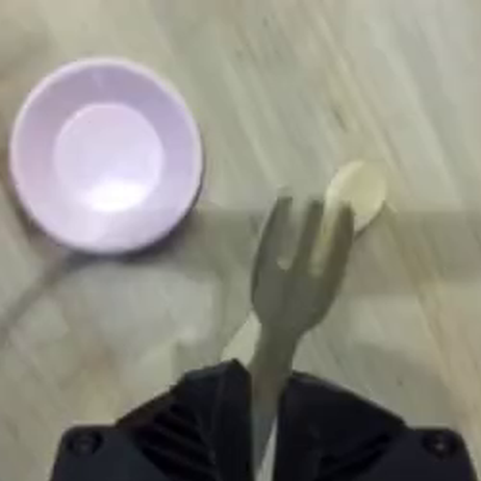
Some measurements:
**Question:** Is the breadth of the pink plate at pixel x=106, y=151 smaller than 7 in?
**Answer:** Yes.

**Question:** Between the pink plate at pixel x=106, y=151 and the fork at pixel x=295, y=278, how far is it?
**Answer:** 5.4 in.

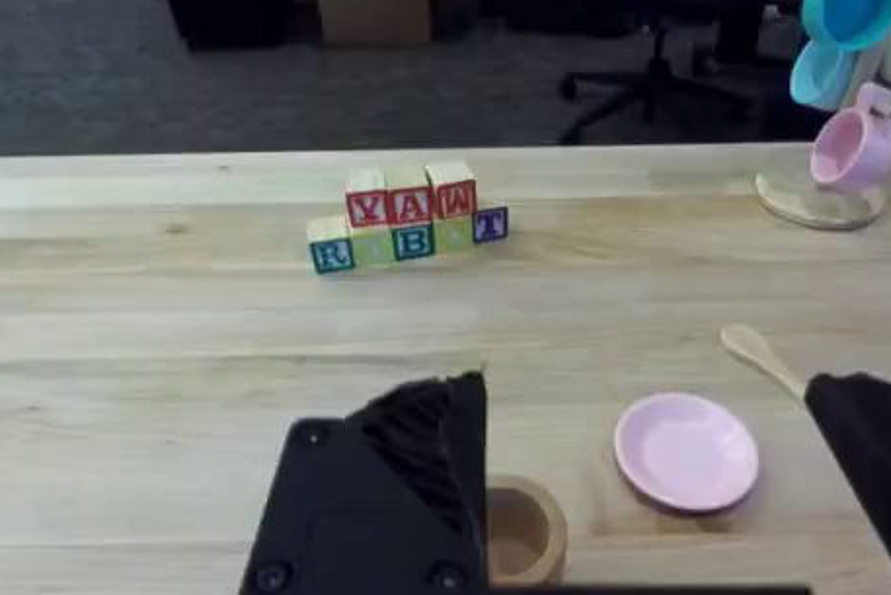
**Question:** Between the mug stand at pixel x=825, y=209 and the spoon at pixel x=747, y=346, how far is it?
**Answer:** 6.9 in.

